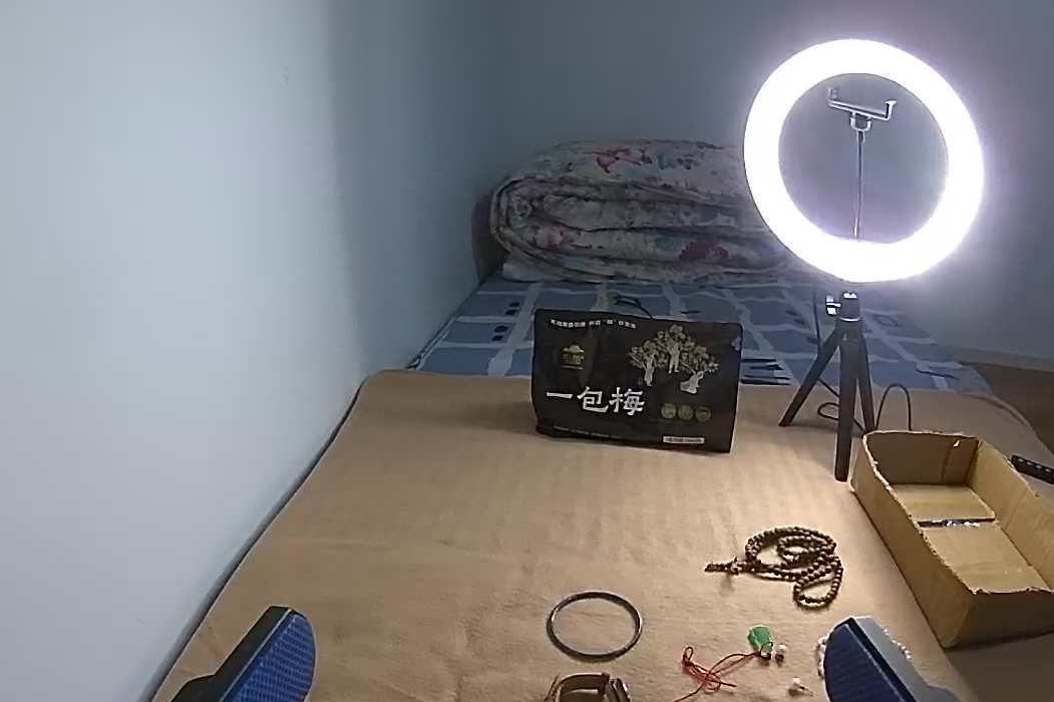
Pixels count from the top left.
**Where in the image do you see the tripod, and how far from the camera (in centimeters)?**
(862, 150), 54.1 centimeters

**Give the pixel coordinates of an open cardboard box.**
(973, 532)

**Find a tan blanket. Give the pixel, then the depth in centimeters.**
(461, 572), 51.9 centimeters

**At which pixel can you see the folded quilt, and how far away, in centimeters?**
(622, 211), 133.0 centimeters

